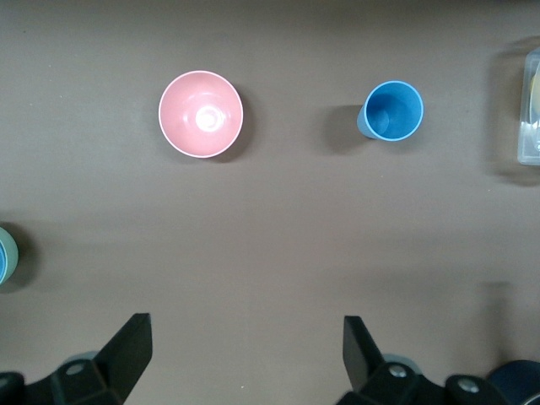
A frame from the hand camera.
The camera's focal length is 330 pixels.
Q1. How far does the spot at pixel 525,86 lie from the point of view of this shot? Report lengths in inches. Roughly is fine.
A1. approx. 21in

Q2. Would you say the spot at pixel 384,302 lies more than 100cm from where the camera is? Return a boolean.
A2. false

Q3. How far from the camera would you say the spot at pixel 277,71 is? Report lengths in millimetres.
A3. approx. 559mm

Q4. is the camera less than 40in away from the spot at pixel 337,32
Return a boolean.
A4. true

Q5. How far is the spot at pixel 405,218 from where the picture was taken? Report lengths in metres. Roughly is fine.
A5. approx. 0.58m

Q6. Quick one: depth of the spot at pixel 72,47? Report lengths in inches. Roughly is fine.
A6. approx. 22in

